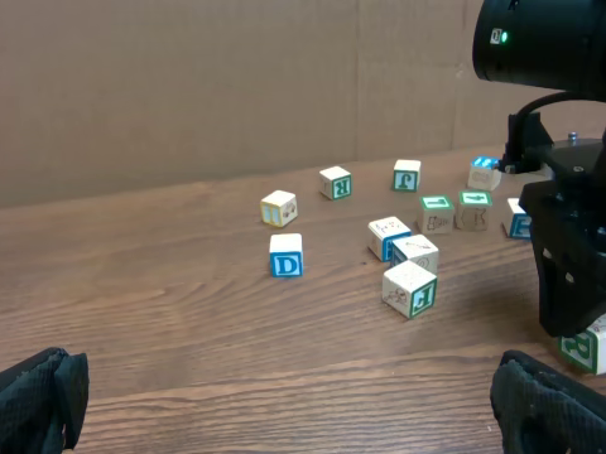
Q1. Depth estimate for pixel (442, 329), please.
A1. Approximately 32.2 cm.

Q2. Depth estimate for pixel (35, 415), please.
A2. Approximately 7.6 cm.

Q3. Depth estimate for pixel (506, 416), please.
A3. Approximately 9.2 cm.

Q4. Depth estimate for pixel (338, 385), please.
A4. Approximately 28.5 cm.

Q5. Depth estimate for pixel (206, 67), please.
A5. Approximately 55.2 cm.

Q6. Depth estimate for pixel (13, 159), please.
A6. Approximately 59.1 cm.

